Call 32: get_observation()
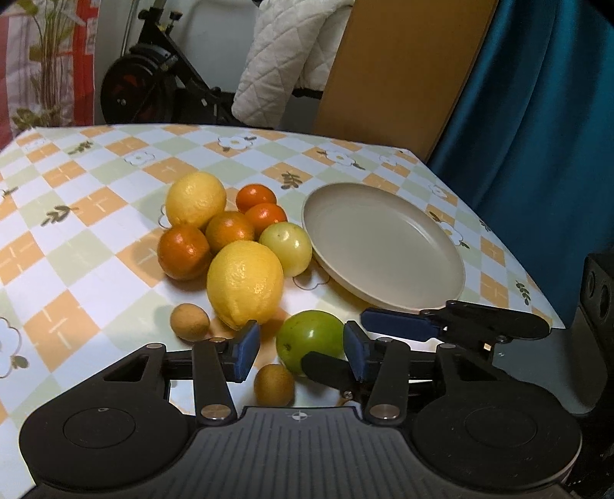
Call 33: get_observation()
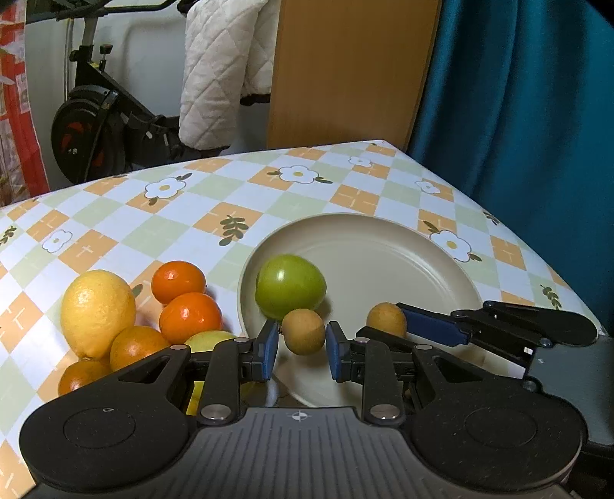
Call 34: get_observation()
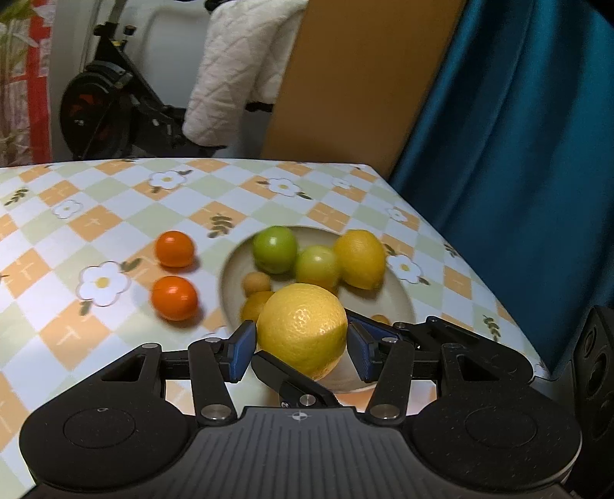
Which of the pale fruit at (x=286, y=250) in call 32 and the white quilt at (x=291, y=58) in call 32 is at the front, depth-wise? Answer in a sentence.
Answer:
Between the white quilt at (x=291, y=58) in call 32 and the pale fruit at (x=286, y=250) in call 32, the nearer to the camera turns out to be the pale fruit.
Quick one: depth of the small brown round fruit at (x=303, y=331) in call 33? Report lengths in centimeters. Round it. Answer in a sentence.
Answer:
From where the picture was taken, the small brown round fruit at (x=303, y=331) in call 33 is about 15 cm away.
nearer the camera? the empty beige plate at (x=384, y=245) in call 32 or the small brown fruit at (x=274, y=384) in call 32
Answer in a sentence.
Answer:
Of the two, the empty beige plate at (x=384, y=245) in call 32 and the small brown fruit at (x=274, y=384) in call 32, the one nearest the camera is the small brown fruit.
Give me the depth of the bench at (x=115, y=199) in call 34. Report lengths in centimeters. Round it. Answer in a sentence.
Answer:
The bench at (x=115, y=199) in call 34 sits 31 cm from the camera.
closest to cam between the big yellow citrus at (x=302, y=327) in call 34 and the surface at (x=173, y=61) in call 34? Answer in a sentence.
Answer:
Looking at the big yellow citrus at (x=302, y=327) in call 34 and the surface at (x=173, y=61) in call 34, what sits nearer the lens is the big yellow citrus at (x=302, y=327) in call 34.
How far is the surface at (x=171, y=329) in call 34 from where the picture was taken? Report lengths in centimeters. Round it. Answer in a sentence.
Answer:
The camera depth at the surface at (x=171, y=329) in call 34 is 22 cm.
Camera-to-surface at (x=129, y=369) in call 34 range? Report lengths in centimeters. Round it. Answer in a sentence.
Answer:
The camera depth at the surface at (x=129, y=369) in call 34 is 8 cm.
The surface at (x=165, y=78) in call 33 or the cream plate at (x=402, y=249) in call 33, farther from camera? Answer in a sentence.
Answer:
Of the surface at (x=165, y=78) in call 33 and the cream plate at (x=402, y=249) in call 33, the one with the larger depth is the surface at (x=165, y=78) in call 33.
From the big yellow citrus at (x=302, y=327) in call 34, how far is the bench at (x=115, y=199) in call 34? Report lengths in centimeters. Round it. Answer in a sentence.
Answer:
The Euclidean distance from the big yellow citrus at (x=302, y=327) in call 34 to the bench at (x=115, y=199) in call 34 measures 32 cm.
